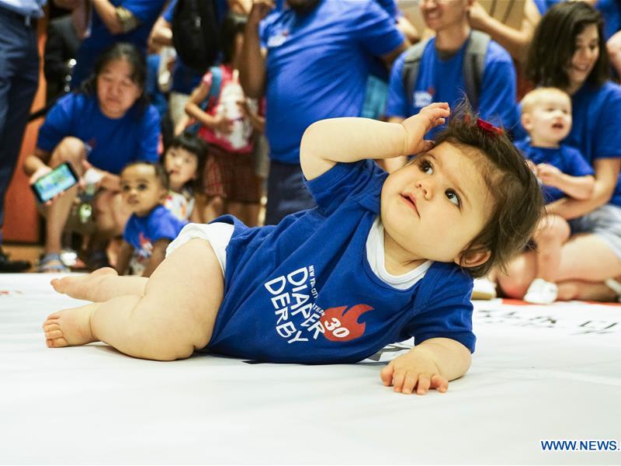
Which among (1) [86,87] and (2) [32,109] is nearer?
(1) [86,87]

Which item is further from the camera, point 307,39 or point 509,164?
point 307,39

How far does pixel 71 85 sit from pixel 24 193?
1649mm

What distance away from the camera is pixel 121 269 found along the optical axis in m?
3.13

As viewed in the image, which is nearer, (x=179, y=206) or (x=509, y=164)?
(x=509, y=164)

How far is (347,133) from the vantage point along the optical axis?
1164 millimetres

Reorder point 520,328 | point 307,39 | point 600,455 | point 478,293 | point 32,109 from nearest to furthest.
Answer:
point 600,455 < point 520,328 < point 478,293 < point 307,39 < point 32,109

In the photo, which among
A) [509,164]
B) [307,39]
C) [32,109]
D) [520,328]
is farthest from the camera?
[32,109]

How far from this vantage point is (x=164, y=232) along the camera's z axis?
9.70 ft

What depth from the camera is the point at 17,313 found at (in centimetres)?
169

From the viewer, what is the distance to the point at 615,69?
11.1 ft

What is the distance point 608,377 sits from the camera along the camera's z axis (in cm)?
120

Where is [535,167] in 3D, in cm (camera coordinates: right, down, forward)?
(85, -25, 268)

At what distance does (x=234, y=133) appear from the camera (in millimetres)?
3929

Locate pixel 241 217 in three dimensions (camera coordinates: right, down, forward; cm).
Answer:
(-40, -9, 408)

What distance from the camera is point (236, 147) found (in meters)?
3.95

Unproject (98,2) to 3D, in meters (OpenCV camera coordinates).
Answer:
(-1.14, -1.23, 3.80)

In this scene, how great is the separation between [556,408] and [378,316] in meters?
0.32

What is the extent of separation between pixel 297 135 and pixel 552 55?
113cm

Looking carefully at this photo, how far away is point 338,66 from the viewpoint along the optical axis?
3205 mm

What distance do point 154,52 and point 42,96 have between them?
5.70 feet

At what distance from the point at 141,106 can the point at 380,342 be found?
290 cm

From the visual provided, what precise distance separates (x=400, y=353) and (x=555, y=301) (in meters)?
1.63
